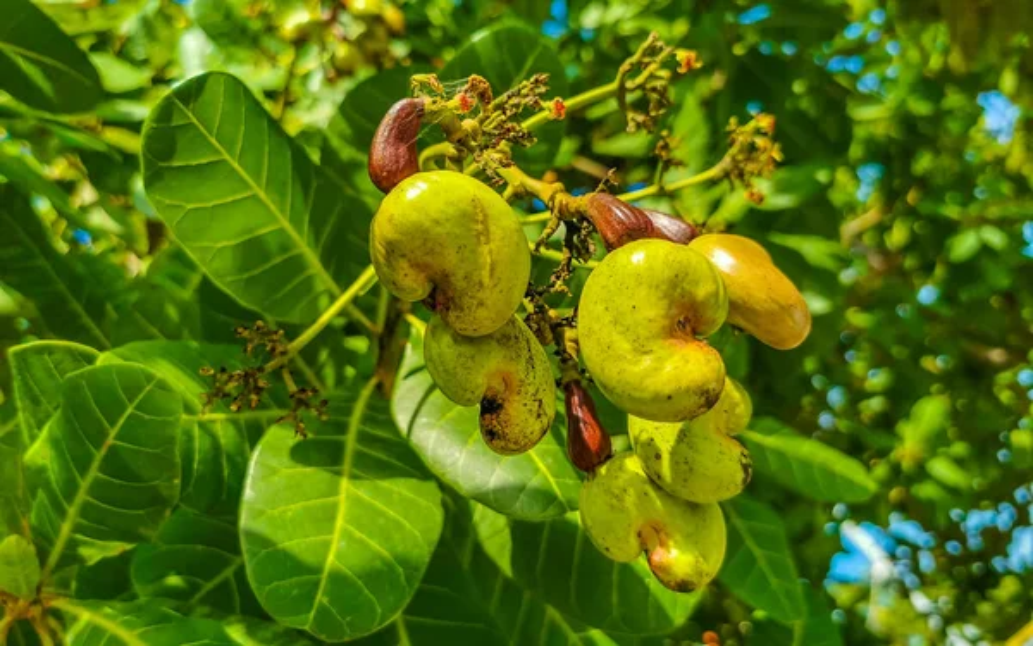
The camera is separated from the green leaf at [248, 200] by 45.3 cm.
